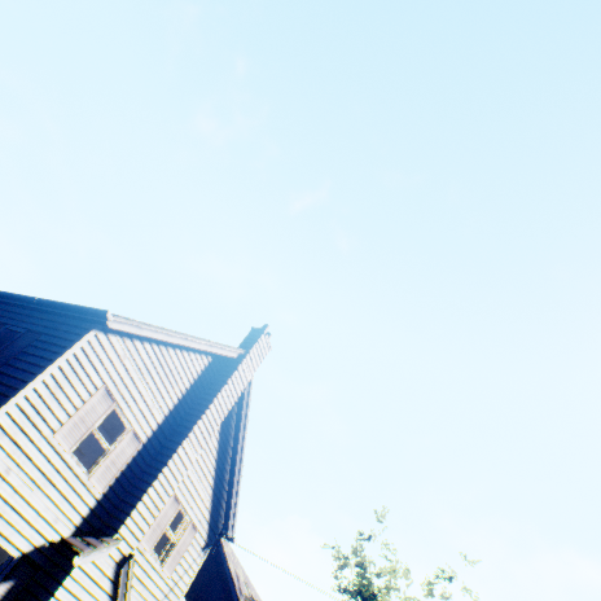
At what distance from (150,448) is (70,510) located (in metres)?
2.62

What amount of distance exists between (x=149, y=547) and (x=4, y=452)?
20.3 feet

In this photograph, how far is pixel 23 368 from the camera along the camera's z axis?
29.4 ft

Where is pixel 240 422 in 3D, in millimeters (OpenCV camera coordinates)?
(-2367, 4639, 15535)

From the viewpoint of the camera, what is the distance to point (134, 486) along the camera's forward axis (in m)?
11.4

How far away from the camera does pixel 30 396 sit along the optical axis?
8.48 metres

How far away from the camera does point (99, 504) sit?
10.5m

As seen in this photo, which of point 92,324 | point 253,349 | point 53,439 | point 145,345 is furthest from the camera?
point 253,349

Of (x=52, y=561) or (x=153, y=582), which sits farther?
(x=153, y=582)

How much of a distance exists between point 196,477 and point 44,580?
5381 millimetres

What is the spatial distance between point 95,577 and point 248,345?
8.11 m

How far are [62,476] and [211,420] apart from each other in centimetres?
487

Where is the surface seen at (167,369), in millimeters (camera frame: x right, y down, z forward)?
(-4064, 2115, 12204)

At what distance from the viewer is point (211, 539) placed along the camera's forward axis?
15296 mm

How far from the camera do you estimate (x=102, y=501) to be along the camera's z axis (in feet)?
34.6

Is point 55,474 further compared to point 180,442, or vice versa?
point 180,442

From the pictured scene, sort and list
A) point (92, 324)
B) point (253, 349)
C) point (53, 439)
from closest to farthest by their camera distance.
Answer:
point (53, 439), point (92, 324), point (253, 349)

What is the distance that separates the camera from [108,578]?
33.6ft

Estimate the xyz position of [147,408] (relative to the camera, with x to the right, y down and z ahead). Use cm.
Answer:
(-447, 313, 1161)

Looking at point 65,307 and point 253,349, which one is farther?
point 253,349

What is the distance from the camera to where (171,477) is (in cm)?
1200

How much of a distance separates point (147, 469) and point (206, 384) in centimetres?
326

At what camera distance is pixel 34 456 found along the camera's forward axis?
8718 millimetres
